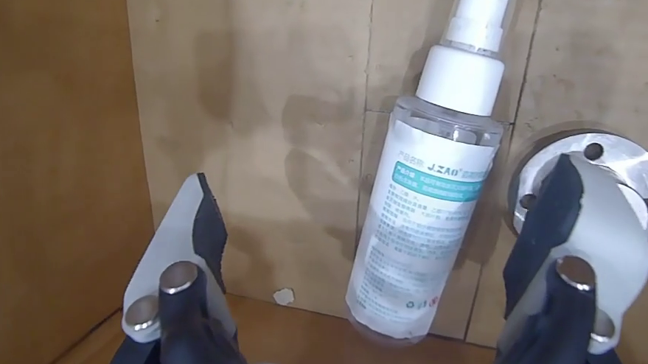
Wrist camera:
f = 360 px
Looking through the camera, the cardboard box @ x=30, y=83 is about 12 cm away.
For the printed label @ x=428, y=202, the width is 3 cm.
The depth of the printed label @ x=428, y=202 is 12 cm.
